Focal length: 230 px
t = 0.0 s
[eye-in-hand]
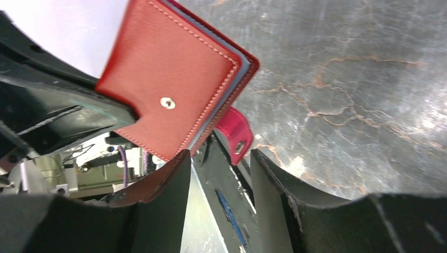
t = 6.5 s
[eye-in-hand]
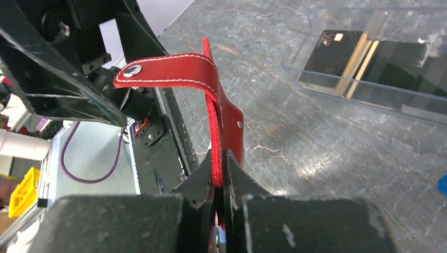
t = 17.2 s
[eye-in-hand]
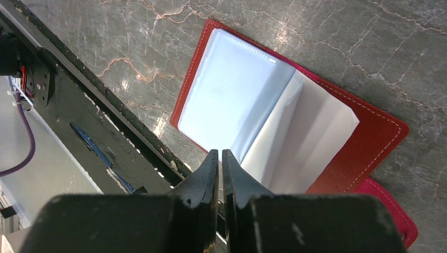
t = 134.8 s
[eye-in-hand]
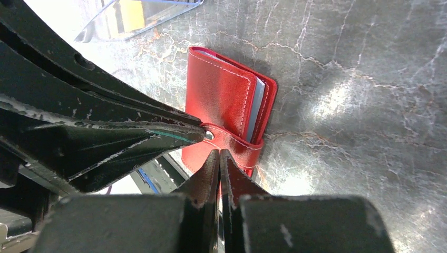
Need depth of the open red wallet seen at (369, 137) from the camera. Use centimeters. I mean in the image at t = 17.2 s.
13.8 cm
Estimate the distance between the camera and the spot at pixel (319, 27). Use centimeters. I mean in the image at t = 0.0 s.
17.7 cm
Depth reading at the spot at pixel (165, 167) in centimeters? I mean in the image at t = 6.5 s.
44.3 cm
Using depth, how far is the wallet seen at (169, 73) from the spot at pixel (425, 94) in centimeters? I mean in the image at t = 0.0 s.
14.0 cm
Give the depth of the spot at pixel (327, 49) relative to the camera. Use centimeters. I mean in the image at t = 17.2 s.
14.6 cm
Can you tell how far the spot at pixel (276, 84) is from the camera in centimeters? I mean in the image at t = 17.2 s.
15.8 cm
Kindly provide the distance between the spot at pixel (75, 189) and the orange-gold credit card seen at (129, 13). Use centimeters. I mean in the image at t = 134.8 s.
23.1 cm
